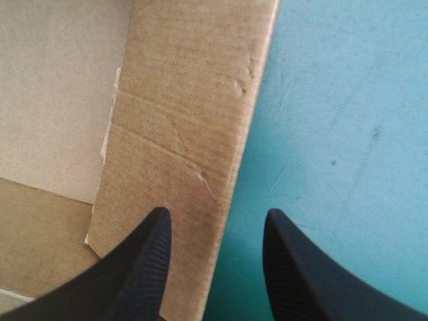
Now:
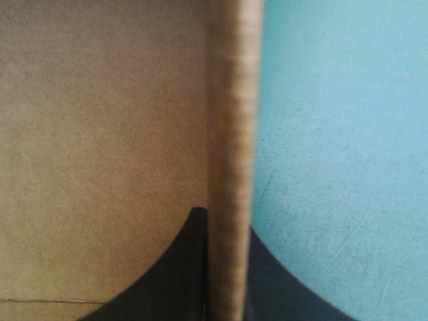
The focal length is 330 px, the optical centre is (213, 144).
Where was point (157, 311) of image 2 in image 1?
on the gripper
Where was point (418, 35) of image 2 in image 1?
out of view
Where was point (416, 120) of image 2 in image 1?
out of view
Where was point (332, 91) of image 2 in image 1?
out of view
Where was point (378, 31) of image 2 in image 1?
out of view
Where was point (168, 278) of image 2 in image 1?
on the gripper
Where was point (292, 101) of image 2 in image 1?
out of view
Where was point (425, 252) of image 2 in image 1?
[324, 54]
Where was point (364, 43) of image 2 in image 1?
out of view
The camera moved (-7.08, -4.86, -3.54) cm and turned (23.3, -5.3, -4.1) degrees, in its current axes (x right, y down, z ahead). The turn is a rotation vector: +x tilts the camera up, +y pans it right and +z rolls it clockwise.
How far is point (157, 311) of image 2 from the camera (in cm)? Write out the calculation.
Match in image 1: it moves with the camera, so can't triangulate
Estimated depth ≈ 6.1 cm
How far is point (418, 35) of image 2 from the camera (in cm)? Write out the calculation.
Match in image 1: out of view, so can't triangulate
Estimated depth ≈ 34.2 cm
